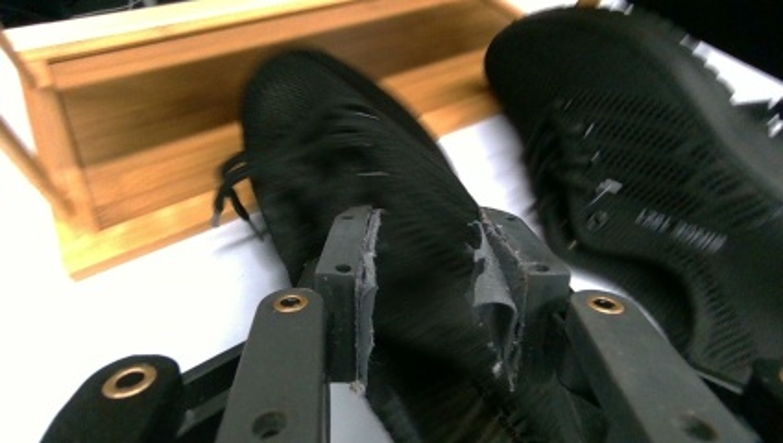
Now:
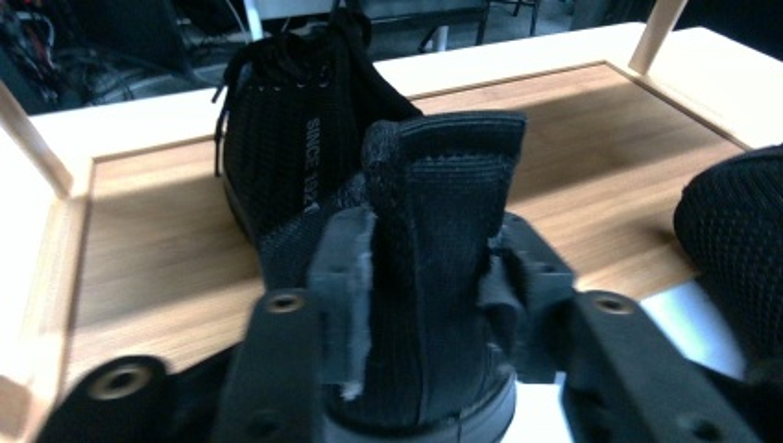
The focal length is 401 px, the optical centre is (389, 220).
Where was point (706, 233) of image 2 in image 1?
[496, 74]
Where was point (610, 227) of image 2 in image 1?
[452, 86]
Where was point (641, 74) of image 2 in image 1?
out of view
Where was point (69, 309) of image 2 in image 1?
[75, 156]
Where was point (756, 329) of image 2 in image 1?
[519, 123]
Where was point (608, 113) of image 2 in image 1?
[458, 17]
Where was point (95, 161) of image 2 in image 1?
[49, 62]
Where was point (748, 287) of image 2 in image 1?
[514, 98]
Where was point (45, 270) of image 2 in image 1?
[43, 134]
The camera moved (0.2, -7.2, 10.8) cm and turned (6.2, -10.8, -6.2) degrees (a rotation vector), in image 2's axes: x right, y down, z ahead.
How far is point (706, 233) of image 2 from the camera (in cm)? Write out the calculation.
Same point in image 1: (496, 74)
Lens distortion: small
Corrected for the turn = (496, 74) rotated by (-6.2, 10.8, 6.2) degrees = (591, 130)
Shift in x = 591 - 706 = -115 px
Pixels from centre = 591 - 389 = 202 px
Depth = (focal length * move right - pixels from centre * move ahead) / shift = (401 * 0.2 - 202 * 10.8) / (-115) = (80.2 - 2181.6) / (-115) = -2101.4 / (-115) = 18.3 cm
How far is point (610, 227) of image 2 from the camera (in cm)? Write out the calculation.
Same point in image 1: (452, 86)
Lens distortion: small
Corrected for the turn = (452, 86) rotated by (-6.2, 10.8, 6.2) degrees = (542, 139)
Shift in y = 139 - 227 = -88 px
Pixels from centre = 139 - 220 = -81 px
Depth = (focal length * move down - pixels from centre * move ahead) / shift = (401 * (-7.2) - (-81) * 10.8) / (-88) = (-2887.2 - (-874.8)) / (-88) = -2012.4 / (-88) = 22.9 cm
